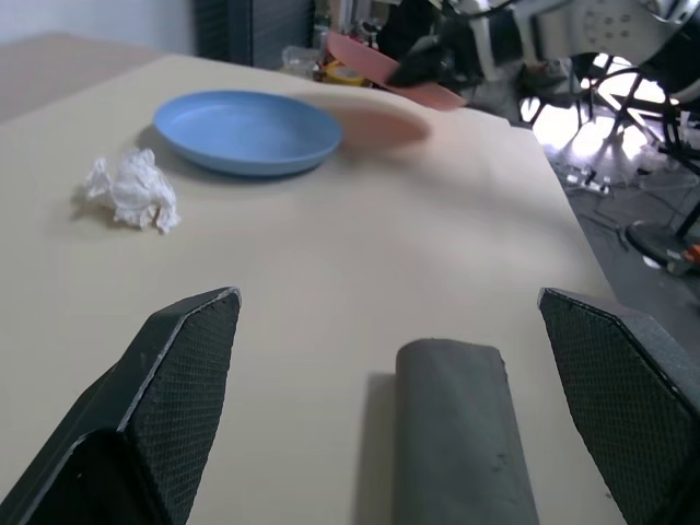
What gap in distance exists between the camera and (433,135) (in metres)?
0.571

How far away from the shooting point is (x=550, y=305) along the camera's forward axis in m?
0.097

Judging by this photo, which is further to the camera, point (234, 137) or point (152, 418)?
point (234, 137)

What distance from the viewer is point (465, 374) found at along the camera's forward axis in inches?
8.61

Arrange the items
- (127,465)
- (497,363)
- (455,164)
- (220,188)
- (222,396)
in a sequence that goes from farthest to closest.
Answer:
(455,164) > (220,188) > (497,363) > (222,396) > (127,465)

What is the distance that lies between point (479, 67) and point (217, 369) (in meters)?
0.421

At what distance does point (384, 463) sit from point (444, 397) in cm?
4.3

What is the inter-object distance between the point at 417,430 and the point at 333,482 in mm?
46

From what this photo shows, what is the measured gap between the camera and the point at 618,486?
0.235 ft

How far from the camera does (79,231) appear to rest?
317 millimetres

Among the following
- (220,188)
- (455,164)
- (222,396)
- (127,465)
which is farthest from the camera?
(455,164)

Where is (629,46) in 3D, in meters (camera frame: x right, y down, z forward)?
(0.250, -0.194, 0.378)

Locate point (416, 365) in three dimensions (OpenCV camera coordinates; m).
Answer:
(0.035, 0.052, 0.224)

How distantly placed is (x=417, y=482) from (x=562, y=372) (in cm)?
10.7

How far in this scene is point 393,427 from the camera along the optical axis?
0.733 ft

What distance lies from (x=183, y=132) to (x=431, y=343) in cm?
35.6

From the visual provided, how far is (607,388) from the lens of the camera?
0.075m

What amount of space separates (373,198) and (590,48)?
0.239 meters

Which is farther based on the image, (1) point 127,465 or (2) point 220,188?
(2) point 220,188

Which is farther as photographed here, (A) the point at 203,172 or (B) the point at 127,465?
(A) the point at 203,172

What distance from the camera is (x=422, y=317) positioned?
29.3 cm

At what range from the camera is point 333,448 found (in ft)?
0.687

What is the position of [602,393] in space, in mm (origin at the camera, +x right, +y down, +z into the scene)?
(46, 23, 77)
